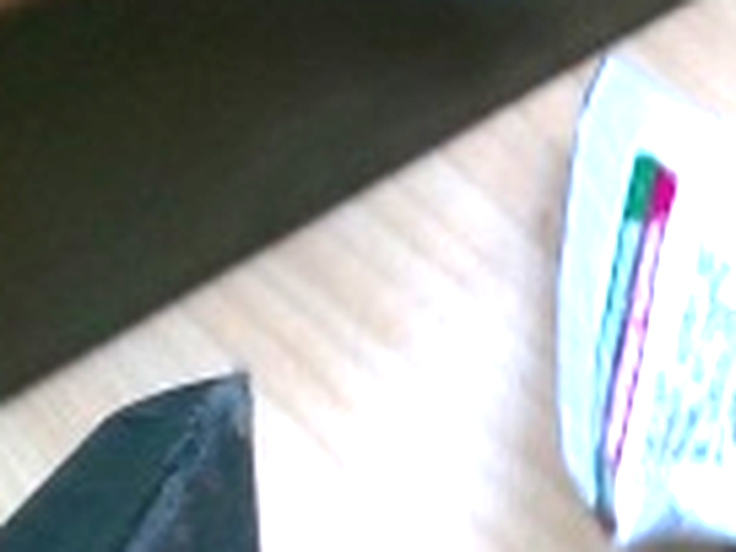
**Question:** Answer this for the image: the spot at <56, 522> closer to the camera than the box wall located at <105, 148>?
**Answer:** Yes

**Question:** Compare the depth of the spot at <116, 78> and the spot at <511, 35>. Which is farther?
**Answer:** The spot at <511, 35>

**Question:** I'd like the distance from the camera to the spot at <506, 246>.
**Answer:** 17.1cm

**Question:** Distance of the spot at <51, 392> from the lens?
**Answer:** 15.8cm

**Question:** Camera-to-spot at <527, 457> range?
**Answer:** 15.5cm

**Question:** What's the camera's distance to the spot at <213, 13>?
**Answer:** 12.4cm

